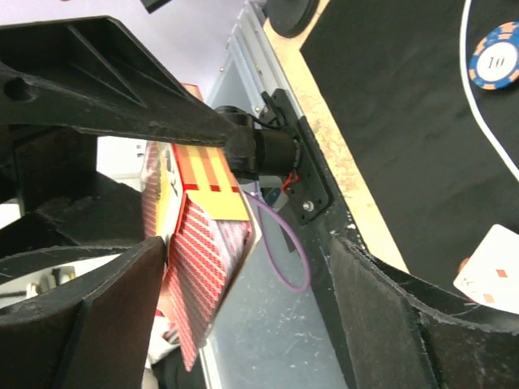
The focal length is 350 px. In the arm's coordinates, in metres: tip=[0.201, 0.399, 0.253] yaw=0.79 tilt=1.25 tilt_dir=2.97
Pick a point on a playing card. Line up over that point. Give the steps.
Playing card: at (503, 279)
Spot straight below the gripper: (246, 261)
Gap right in the picture ≈ -0.008 m (measured in the arm's xy plane; from this camera angle, the point appears right of the landing spot)
Gap up in the picture ≈ -0.026 m
Picture right, in the arm's axes = (cos(yaw), sin(yaw)) = (cos(0.79), sin(0.79)) = (0.704, 0.710)
Picture up, in the arm's axes = (-sin(yaw), cos(yaw)) = (-0.710, 0.704)
Move = gap right × picture right + gap up × picture up = -0.008 × (0.704, 0.710) + (-0.026) × (-0.710, 0.704) = (0.013, -0.024) m
Target = tip + move = (0.201, 0.399) + (0.013, -0.024) = (0.214, 0.375) m
Distance to move = √(0.013² + (-0.024)²) = 0.027 m
Lined up to begin with (within 0.02 m)? 0.027 ≥ 0.02, so no
